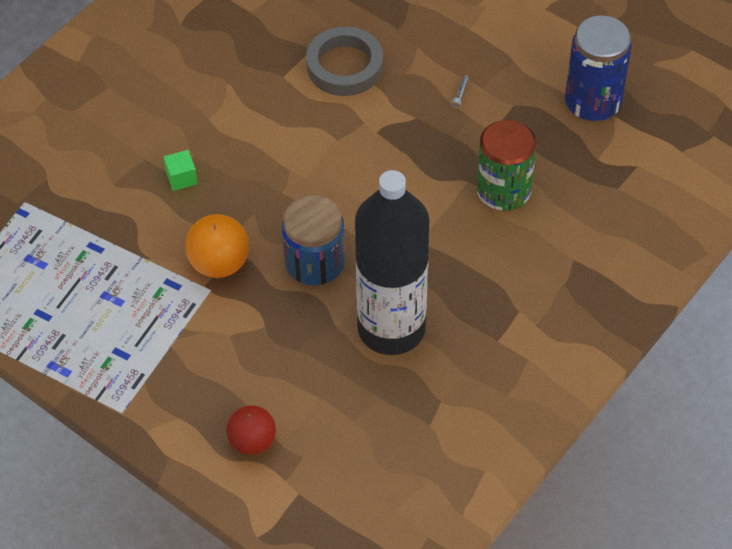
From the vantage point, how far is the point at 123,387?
7.391 ft

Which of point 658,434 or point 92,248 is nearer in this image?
point 92,248

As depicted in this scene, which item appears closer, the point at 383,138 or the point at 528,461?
the point at 528,461

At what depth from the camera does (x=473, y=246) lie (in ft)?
7.773

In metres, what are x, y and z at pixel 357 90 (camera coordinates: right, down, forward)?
(-0.011, -0.259, 2.510)

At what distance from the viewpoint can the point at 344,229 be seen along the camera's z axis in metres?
2.293

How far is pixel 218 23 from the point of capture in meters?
2.593

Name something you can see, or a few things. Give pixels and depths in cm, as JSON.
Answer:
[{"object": "cube", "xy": [180, 170], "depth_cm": 240.0}, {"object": "can", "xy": [505, 165], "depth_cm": 231.3}]

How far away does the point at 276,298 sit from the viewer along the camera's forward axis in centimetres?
232.6

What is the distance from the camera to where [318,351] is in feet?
7.481

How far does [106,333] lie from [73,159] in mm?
290

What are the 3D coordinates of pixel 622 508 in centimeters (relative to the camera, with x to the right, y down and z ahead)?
(43.1, 39.4, 300.2)

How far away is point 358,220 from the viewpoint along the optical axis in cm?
209.9

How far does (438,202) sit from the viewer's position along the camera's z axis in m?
2.410

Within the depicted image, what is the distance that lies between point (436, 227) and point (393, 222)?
327mm

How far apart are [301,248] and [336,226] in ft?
0.175

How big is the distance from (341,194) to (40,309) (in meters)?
0.429
